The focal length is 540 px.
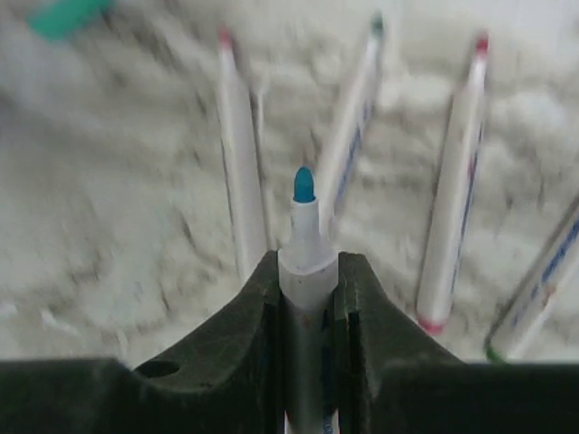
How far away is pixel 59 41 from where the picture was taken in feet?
0.704

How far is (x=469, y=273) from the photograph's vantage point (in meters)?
0.209

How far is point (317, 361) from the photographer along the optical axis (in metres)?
0.114

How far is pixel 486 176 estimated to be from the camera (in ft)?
0.650

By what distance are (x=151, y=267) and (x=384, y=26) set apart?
0.135 m

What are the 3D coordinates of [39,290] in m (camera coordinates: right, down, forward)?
(-0.108, 0.032, 0.246)

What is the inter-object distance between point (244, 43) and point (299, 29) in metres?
0.021

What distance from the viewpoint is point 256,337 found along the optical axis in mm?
89

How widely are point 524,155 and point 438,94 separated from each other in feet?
0.131

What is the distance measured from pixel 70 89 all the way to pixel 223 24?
67mm

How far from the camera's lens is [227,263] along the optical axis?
0.743ft

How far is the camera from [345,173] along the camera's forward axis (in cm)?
20.6

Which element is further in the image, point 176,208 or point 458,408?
point 176,208

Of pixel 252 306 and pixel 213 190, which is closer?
pixel 252 306

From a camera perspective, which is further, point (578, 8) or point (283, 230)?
point (283, 230)

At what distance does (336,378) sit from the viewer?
0.116m

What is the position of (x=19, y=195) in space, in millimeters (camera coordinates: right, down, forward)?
(-112, -9, 236)

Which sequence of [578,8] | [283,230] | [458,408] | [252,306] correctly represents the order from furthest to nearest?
[283,230]
[578,8]
[252,306]
[458,408]

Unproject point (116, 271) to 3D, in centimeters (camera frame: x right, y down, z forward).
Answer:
(-7.3, 2.3, 23.7)

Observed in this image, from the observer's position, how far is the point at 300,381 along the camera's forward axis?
115mm

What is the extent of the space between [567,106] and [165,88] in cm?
15.1

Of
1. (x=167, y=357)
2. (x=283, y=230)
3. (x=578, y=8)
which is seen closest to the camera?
(x=167, y=357)

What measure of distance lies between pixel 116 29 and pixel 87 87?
26 millimetres
